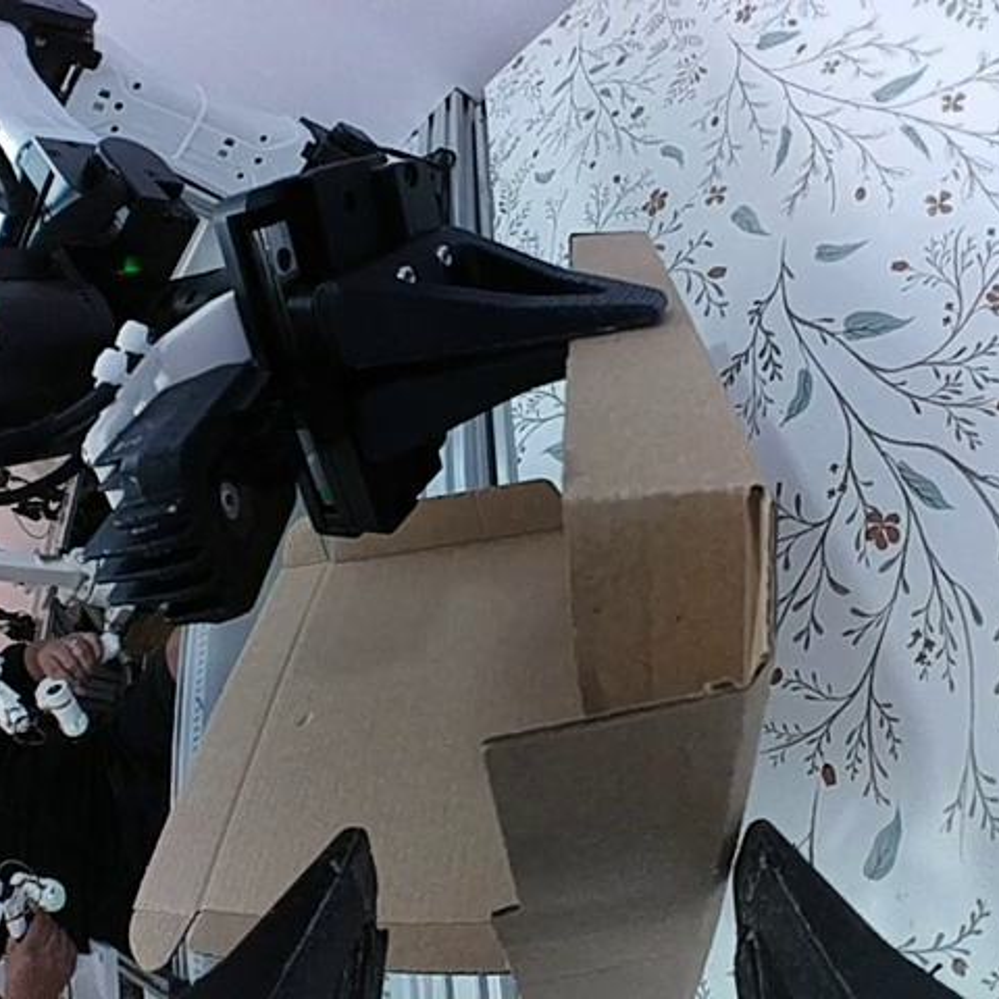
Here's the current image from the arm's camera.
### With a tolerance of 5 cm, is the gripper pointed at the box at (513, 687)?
No.

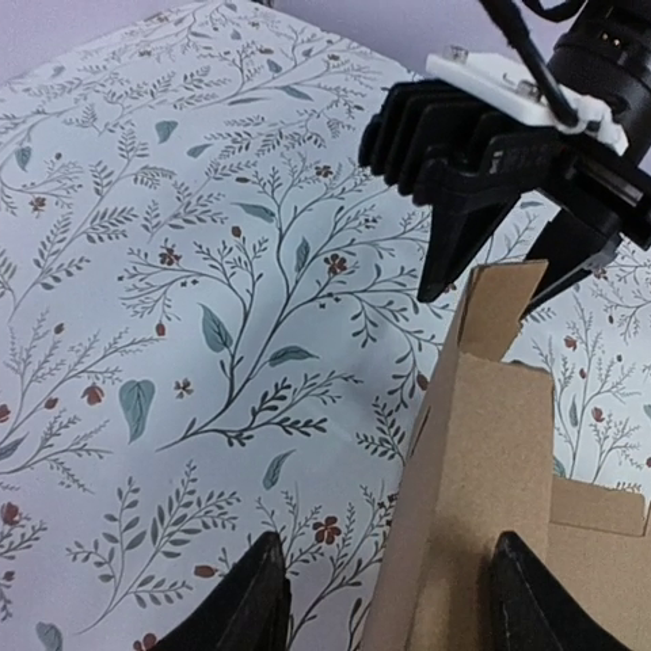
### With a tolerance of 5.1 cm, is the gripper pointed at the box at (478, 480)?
Yes.

